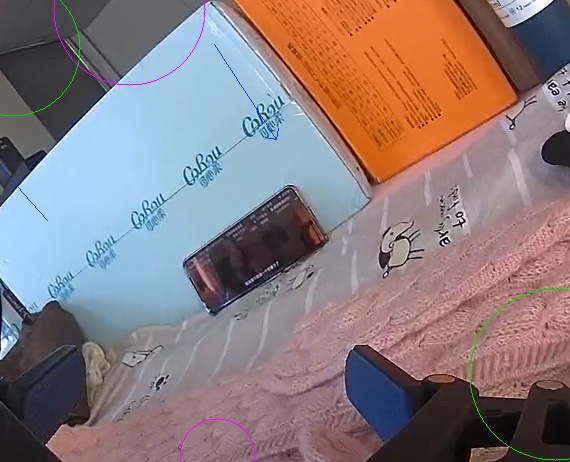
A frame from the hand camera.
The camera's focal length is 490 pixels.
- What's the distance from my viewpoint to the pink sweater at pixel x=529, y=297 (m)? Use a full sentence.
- Looking through the camera, the pink sweater at pixel x=529, y=297 is about 0.187 meters away.
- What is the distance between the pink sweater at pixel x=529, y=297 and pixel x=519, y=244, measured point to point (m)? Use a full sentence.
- Between the pink sweater at pixel x=529, y=297 and pixel x=519, y=244, the distance is 0.025 meters.
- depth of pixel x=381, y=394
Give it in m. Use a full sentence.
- Pixel x=381, y=394 has a depth from the camera of 0.109 meters.
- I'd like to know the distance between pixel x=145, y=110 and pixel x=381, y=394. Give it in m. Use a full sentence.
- Pixel x=145, y=110 and pixel x=381, y=394 are 0.465 meters apart.
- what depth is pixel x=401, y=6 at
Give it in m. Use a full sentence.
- The camera is separated from pixel x=401, y=6 by 0.453 meters.
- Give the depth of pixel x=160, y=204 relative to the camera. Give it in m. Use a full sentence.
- In this image, the depth of pixel x=160, y=204 is roughly 0.542 meters.
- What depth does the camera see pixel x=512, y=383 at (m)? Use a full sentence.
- Looking through the camera, pixel x=512, y=383 is about 0.168 meters away.
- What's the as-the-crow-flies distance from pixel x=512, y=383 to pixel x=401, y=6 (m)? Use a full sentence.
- Taking depth into account, pixel x=512, y=383 and pixel x=401, y=6 are 0.400 meters apart.
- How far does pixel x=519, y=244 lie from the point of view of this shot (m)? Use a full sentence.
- Measured from the camera, pixel x=519, y=244 is 0.201 meters away.
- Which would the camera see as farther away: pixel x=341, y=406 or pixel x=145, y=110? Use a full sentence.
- Of pixel x=341, y=406 and pixel x=145, y=110, the one farther from the camera is pixel x=145, y=110.
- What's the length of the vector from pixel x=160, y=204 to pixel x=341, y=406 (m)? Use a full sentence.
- The distance separating pixel x=160, y=204 and pixel x=341, y=406 is roughly 0.375 meters.
